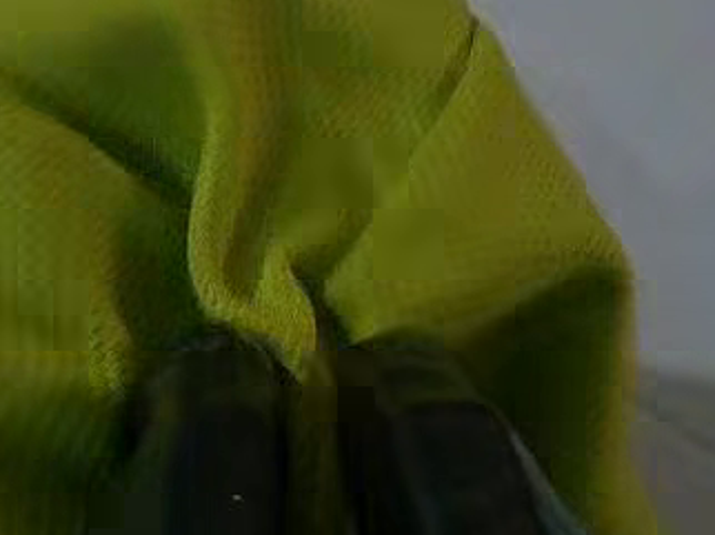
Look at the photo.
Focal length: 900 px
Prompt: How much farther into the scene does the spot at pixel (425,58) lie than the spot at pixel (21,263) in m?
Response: About 0.028 metres.

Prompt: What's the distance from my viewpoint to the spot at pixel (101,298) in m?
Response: About 0.088 metres.

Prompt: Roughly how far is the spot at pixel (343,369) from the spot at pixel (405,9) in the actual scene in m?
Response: About 0.056 metres.

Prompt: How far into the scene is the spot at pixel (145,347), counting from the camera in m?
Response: About 0.085 metres.

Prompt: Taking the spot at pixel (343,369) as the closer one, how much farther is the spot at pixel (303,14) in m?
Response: About 0.027 metres.

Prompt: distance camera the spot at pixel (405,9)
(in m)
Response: About 0.120 metres.

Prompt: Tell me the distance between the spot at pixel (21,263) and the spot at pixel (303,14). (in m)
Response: About 0.047 metres.

